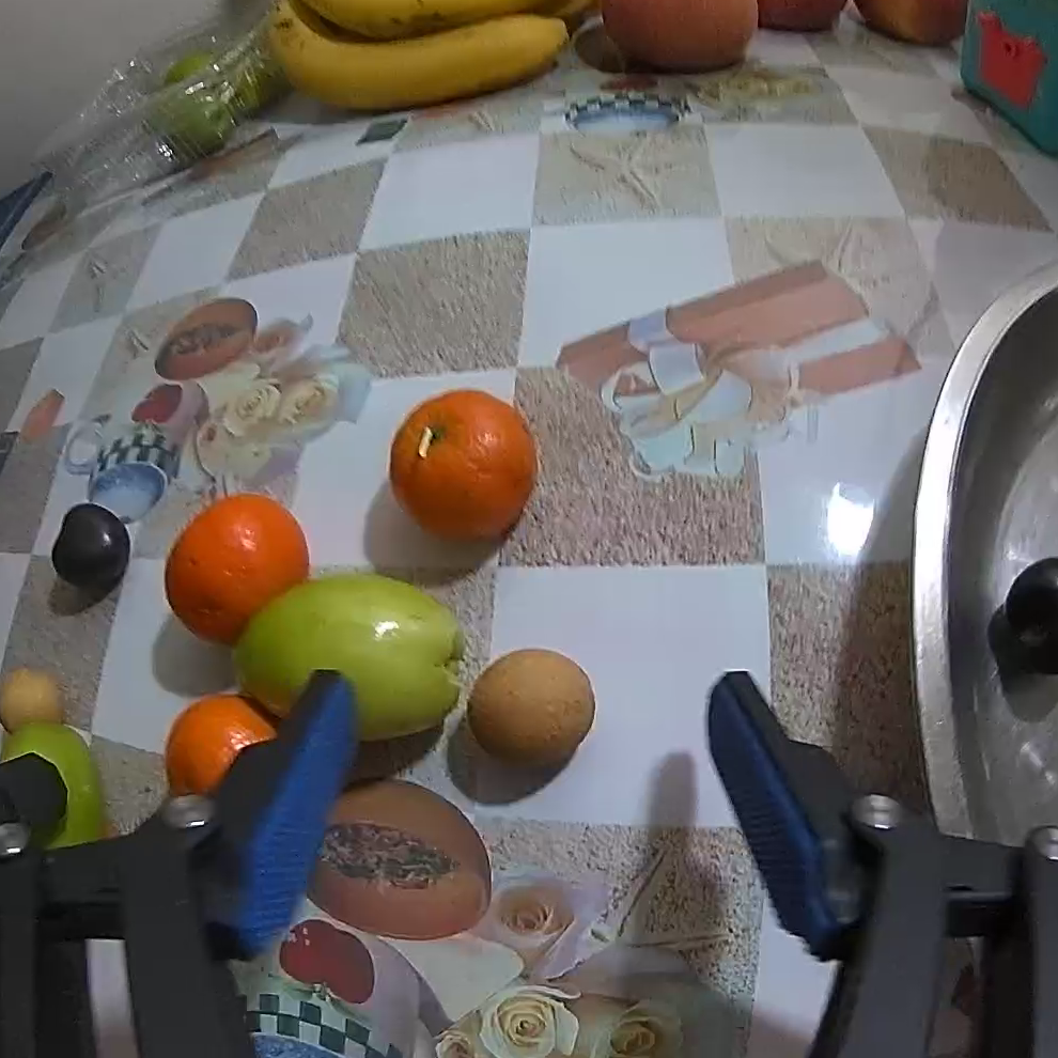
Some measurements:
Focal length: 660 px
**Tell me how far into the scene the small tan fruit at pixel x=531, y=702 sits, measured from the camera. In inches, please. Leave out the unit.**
5.0

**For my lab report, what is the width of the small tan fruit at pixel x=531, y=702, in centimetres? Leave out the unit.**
2.6

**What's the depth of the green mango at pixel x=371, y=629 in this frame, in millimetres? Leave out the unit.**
130

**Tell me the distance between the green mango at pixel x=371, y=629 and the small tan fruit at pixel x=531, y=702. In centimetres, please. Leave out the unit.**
3.6

